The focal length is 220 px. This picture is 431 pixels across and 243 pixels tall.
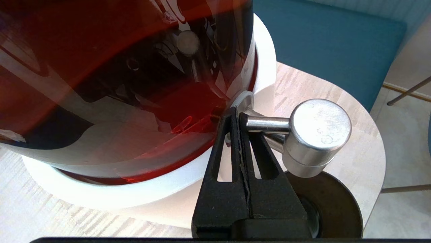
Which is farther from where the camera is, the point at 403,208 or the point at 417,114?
the point at 417,114

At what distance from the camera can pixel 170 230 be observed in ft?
1.107

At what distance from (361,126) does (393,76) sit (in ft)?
3.360

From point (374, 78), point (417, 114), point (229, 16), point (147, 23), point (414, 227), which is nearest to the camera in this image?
point (147, 23)

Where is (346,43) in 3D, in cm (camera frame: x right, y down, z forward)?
(49.7, -30.3, 82.8)

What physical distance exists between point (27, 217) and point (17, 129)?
1.401 feet

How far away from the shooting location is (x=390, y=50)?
789 millimetres

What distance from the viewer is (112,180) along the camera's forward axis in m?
0.131

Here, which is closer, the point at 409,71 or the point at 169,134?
the point at 169,134

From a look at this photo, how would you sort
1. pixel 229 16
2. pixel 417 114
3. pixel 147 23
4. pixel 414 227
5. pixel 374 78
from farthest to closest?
pixel 417 114
pixel 414 227
pixel 374 78
pixel 229 16
pixel 147 23

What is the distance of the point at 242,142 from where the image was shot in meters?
0.101

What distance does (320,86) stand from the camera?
399 mm

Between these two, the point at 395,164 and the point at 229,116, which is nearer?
the point at 229,116

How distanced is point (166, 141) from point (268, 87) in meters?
0.073

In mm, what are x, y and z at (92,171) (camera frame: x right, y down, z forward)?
(-70, 27, 123)

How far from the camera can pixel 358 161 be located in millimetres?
338

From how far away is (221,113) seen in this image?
4.97 inches

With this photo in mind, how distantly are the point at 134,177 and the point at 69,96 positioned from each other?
63mm

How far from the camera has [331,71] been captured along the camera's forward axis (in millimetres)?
777

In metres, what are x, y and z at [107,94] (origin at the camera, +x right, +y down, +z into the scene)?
(-0.043, -0.012, 0.087)

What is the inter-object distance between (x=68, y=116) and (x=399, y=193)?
125.4 centimetres

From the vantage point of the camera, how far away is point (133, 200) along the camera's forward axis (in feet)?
0.402

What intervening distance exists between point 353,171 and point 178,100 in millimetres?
333
